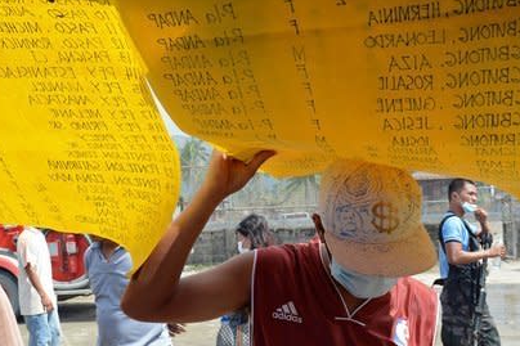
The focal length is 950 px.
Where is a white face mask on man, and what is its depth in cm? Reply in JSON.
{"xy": [361, 281], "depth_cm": 227.0}
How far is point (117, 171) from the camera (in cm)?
191.3
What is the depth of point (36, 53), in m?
1.859
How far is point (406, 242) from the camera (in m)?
2.201
